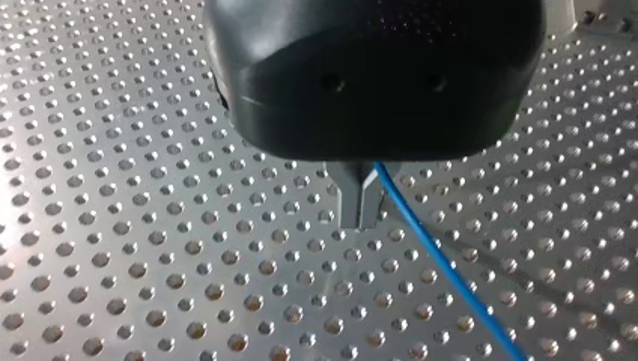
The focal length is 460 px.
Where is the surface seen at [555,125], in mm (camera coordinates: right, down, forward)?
(157, -47, 310)

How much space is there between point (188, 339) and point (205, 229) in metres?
0.059

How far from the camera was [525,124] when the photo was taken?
31.0 cm

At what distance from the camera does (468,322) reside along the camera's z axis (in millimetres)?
222

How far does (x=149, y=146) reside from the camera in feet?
0.908

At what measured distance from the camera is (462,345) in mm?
215

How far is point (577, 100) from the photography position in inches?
12.90

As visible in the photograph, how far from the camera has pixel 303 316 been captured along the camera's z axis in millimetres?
219

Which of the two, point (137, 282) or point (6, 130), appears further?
point (6, 130)

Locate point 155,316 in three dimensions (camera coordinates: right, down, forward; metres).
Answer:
(-0.079, 0.057, 0.216)

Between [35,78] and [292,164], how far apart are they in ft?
0.610

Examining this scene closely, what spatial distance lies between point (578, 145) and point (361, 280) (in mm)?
179

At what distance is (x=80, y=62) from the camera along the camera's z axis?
31.9 cm

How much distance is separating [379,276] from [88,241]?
0.151 meters

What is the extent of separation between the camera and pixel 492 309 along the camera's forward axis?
0.746 feet

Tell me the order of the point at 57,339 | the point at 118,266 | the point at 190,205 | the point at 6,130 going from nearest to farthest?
the point at 57,339 < the point at 118,266 < the point at 190,205 < the point at 6,130

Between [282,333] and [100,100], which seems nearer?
[282,333]

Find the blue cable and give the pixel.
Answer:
(441, 259)
